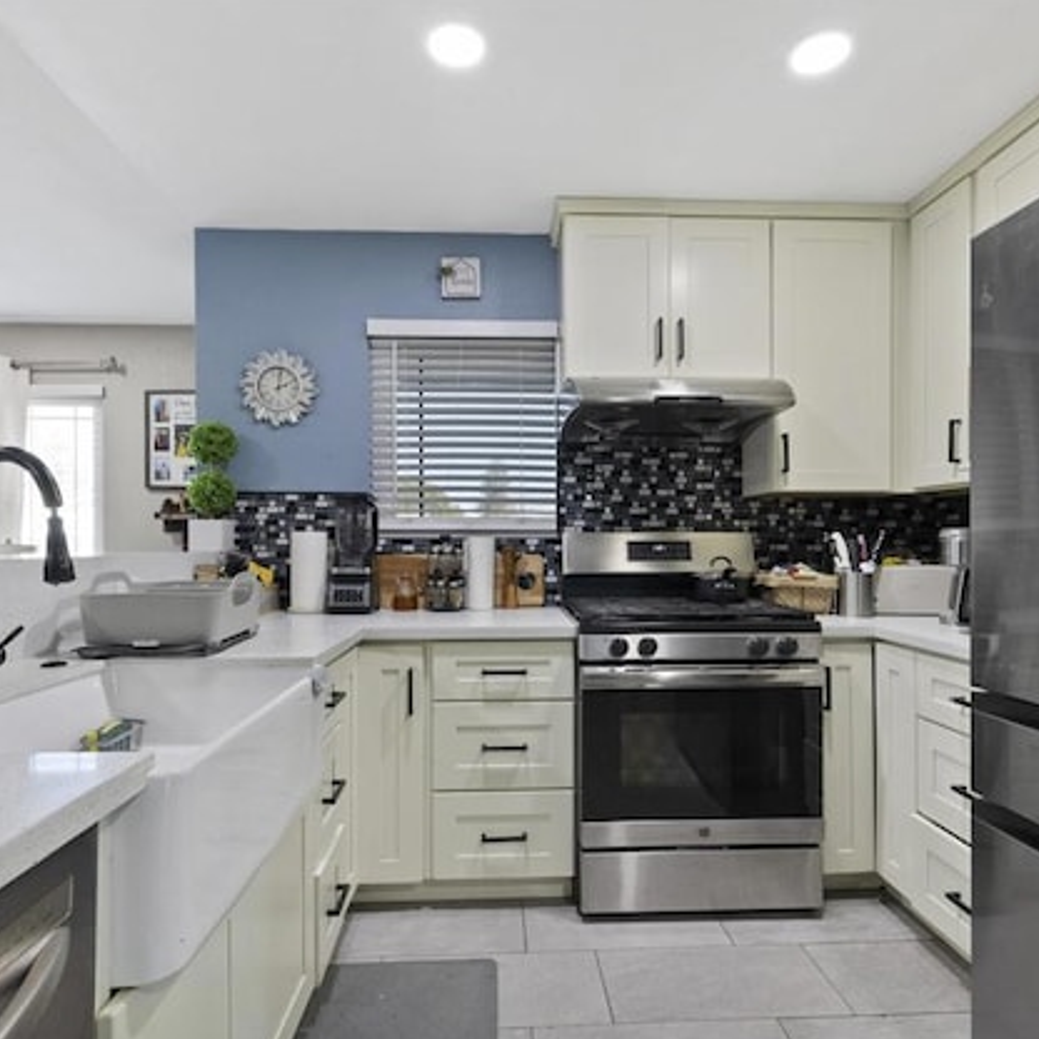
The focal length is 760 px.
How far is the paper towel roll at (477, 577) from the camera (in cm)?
280.9
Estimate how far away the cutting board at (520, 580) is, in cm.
291.6
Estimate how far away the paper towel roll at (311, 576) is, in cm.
276.4
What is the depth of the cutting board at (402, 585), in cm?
293.2
